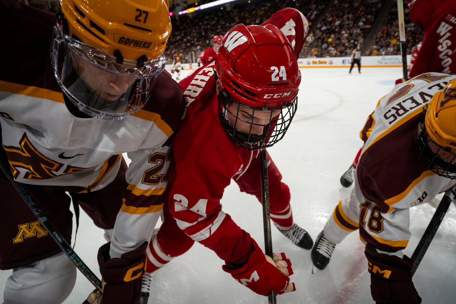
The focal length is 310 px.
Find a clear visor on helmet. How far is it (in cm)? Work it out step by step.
Location: (102, 78)
Edge pixels: (52, 58), (149, 96)
Apparent size = √((149 − 52)² + (96 − 58)²) = 104 px
True size ≈ 23.9 cm
Distance from the camera = focal length × true size ÷ apparent size = 310 × 23.9 ÷ 104 = 71.2 cm
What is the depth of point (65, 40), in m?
0.656
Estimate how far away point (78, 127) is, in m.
0.756
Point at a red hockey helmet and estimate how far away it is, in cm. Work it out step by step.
Location: (256, 83)
Edge pixels: (255, 26), (258, 148)
Apparent size = √((258 − 255)² + (148 − 26)²) = 122 px
True size ≈ 32.6 cm
Distance from the camera = focal length × true size ÷ apparent size = 310 × 32.6 ÷ 122 = 82.8 cm
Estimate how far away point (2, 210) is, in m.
0.915
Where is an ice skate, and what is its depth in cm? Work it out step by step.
Location: (322, 251)
Edge pixels: (319, 269), (322, 231)
Apparent size = √((322 − 319)² + (269 − 231)²) = 38 px
True size ≈ 16.5 cm
Distance from the camera = focal length × true size ÷ apparent size = 310 × 16.5 ÷ 38 = 134.6 cm
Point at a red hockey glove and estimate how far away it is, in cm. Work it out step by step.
Location: (264, 274)
Edge pixels: (223, 268), (290, 275)
Apparent size = √((290 − 223)² + (275 − 268)²) = 67 px
True size ≈ 21.2 cm
Distance from the camera = focal length × true size ÷ apparent size = 310 × 21.2 ÷ 67 = 98.1 cm
